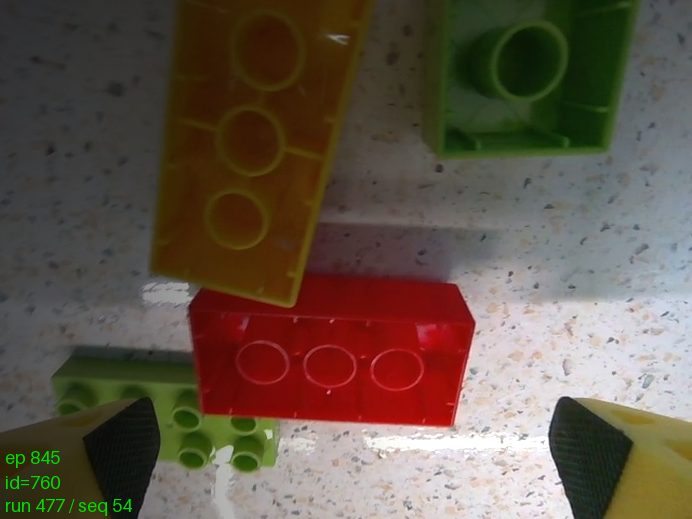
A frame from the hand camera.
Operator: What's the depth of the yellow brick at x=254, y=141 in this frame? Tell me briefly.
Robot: It's about 0.085 metres away.
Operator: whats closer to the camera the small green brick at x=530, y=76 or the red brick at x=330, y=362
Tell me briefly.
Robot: The small green brick is closer.
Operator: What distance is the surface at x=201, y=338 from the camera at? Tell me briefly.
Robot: It's 0.097 metres away.
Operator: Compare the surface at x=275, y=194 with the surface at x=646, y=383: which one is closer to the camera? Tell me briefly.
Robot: That would be the surface at x=275, y=194.
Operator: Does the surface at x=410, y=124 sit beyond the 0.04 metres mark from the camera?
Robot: yes
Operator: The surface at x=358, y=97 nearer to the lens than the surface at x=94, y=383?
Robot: yes
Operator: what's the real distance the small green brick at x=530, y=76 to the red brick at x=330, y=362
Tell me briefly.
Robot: approx 0.074 metres
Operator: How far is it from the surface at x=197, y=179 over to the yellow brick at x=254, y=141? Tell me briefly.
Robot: The distance is about 0.014 metres.
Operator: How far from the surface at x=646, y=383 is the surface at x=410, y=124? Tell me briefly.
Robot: Somewhere around 0.108 metres.
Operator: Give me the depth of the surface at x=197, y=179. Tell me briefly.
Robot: 0.086 metres from the camera.
